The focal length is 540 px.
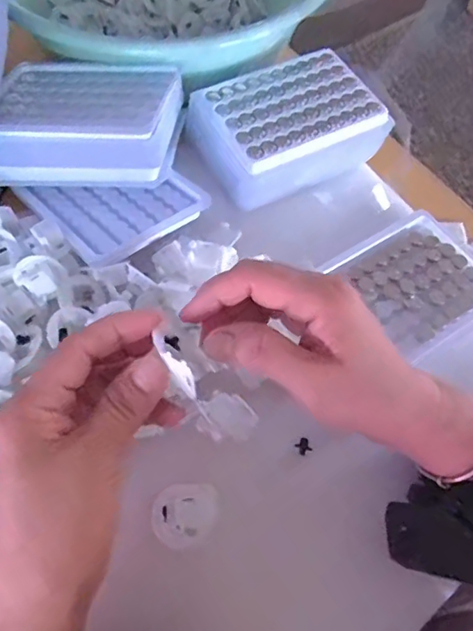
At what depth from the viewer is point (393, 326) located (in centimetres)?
36.4

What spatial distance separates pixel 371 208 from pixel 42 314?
253mm

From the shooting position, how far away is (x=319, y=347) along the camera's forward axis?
0.262m

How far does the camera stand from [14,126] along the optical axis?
360mm

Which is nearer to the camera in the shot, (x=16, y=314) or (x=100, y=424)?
(x=100, y=424)

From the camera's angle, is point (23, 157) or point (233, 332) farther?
point (23, 157)

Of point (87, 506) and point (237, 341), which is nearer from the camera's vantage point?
point (87, 506)

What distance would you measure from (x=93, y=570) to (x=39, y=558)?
0.023 metres

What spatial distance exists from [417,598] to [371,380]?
0.137 meters

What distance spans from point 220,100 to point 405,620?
1.167 feet

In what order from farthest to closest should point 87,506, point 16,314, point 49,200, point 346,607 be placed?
point 49,200
point 16,314
point 346,607
point 87,506

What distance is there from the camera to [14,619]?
211mm

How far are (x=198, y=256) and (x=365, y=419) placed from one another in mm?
160

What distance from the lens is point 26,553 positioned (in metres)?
0.213

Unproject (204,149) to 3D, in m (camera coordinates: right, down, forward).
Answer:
(-0.025, -0.130, 0.422)

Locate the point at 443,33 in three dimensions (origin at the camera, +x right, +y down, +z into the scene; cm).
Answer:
(64.3, -87.8, 166.9)

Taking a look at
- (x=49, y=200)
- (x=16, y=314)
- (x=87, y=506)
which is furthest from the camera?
(x=49, y=200)

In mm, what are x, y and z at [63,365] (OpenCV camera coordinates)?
(-78, 23, 246)

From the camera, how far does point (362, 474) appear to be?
1.055 feet

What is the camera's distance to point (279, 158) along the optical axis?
1.245ft

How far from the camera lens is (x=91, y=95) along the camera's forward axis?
14.86 inches

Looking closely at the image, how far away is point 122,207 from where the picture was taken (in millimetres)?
382

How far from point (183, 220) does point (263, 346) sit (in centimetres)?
15.0
